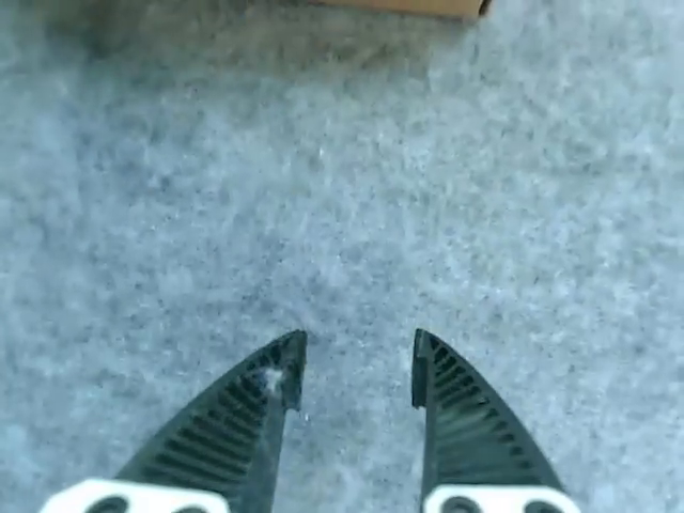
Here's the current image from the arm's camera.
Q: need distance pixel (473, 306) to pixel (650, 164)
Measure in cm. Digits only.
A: 7.0
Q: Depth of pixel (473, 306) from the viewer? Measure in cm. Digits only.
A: 13.8
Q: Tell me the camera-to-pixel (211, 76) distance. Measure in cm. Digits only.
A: 14.5
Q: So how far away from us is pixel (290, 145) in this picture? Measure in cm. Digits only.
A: 14.3
